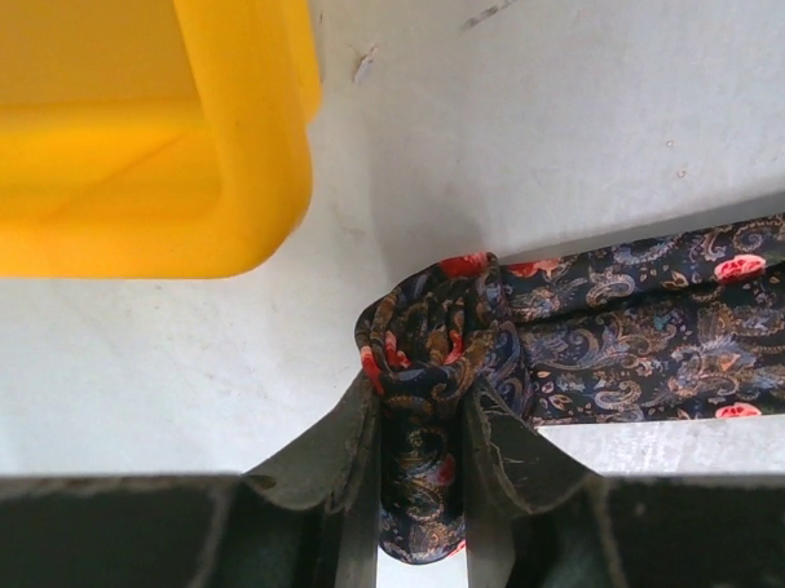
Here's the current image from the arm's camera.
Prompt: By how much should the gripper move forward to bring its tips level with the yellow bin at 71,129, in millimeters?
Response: 56

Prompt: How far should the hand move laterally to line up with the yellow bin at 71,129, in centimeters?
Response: left: 9.9

